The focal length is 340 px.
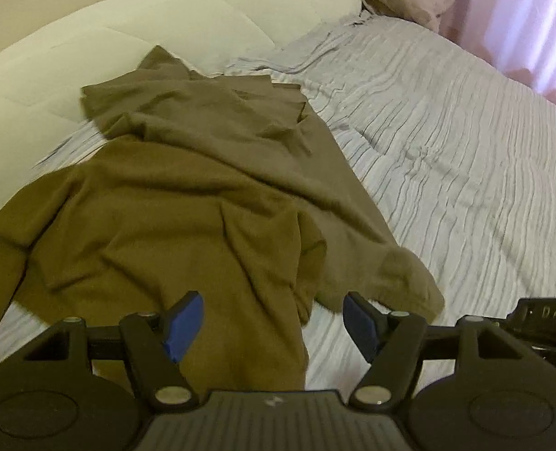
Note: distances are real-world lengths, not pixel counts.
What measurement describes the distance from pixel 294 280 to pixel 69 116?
1.330 feet

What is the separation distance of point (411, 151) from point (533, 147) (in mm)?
443

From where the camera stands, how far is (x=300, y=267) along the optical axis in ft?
1.174

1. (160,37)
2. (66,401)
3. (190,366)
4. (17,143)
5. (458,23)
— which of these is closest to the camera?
(66,401)

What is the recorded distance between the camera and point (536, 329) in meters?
0.149

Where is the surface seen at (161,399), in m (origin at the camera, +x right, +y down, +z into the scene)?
(-0.023, 0.035, 0.060)

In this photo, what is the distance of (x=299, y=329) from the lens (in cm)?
32.4

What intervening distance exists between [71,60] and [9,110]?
0.416ft

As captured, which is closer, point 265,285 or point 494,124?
point 265,285

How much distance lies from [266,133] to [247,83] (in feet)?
0.499

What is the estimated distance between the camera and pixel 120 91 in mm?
433

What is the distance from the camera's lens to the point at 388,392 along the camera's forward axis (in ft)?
0.203

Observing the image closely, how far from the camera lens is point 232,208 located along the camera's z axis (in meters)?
0.356

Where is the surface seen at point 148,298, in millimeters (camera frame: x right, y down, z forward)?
(-125, 71, 311)

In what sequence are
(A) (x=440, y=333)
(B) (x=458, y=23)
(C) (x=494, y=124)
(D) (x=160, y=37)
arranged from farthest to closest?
(B) (x=458, y=23) → (C) (x=494, y=124) → (D) (x=160, y=37) → (A) (x=440, y=333)

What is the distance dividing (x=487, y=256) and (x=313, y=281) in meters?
0.344

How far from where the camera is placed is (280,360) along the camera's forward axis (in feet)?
0.982

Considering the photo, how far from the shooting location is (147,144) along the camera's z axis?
0.397 metres

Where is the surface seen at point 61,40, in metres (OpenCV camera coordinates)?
(-0.346, -0.297, 0.408)

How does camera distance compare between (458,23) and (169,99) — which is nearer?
(169,99)

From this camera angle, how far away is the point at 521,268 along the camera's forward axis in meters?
0.489

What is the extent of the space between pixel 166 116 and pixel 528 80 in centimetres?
167.8

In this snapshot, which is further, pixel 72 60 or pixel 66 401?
pixel 72 60
